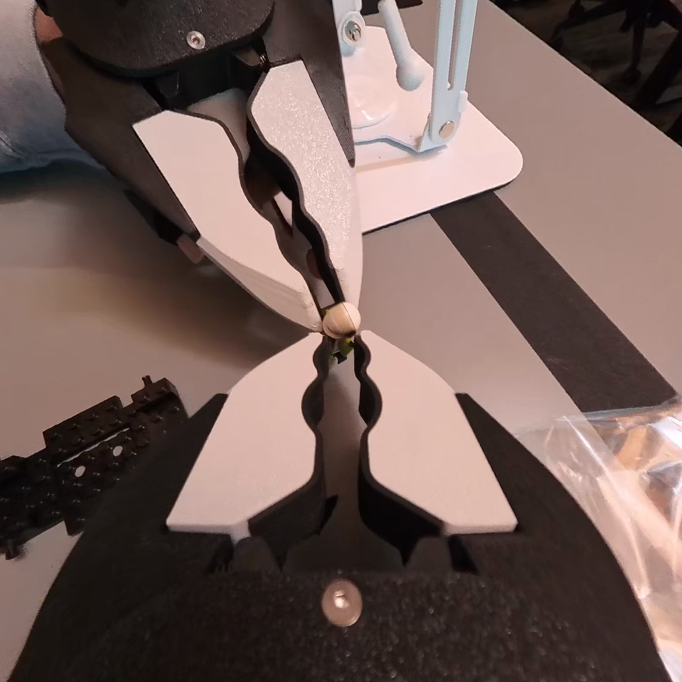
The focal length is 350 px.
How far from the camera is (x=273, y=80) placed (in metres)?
0.129

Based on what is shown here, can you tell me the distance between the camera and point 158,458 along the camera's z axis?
2.96 inches

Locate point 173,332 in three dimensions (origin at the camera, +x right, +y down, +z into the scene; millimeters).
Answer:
(-87, -3, 180)

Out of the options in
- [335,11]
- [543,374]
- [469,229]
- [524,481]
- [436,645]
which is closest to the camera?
[436,645]

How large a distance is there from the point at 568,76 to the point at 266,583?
1.326ft

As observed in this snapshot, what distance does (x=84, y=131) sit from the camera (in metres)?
0.116

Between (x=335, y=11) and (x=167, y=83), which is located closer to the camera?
(x=167, y=83)

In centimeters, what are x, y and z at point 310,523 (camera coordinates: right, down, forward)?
(-0.7, 4.0, 7.4)

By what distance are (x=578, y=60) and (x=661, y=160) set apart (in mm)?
2079

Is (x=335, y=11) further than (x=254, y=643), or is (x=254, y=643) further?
(x=335, y=11)

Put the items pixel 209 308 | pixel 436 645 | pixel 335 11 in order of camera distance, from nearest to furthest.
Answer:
pixel 436 645, pixel 209 308, pixel 335 11

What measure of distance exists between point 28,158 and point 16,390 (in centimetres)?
15.3

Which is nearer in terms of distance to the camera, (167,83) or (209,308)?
(167,83)

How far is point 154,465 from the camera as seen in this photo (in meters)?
0.073

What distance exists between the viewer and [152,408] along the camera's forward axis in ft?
0.513

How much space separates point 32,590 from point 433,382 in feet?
0.546

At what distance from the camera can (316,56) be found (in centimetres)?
13.3

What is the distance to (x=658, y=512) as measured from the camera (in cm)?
13.4

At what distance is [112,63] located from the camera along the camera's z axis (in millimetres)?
114

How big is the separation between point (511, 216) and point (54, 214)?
0.936 feet

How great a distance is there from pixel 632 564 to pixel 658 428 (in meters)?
0.057

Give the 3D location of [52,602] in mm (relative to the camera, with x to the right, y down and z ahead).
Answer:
(-44, 40, 51)

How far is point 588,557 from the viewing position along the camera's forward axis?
56 mm
